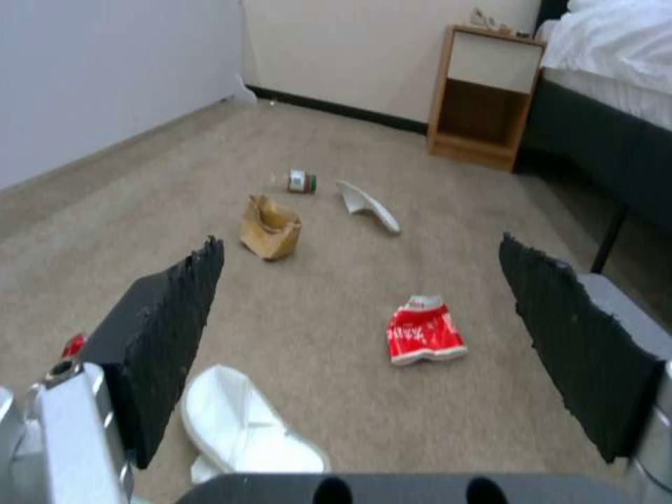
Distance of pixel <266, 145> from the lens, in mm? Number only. 1438
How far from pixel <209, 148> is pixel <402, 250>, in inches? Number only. 32.7
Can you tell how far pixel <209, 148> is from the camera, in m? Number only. 1.321
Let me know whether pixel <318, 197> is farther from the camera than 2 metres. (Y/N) N.
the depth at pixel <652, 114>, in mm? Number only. 830
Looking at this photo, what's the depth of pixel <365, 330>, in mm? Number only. 691
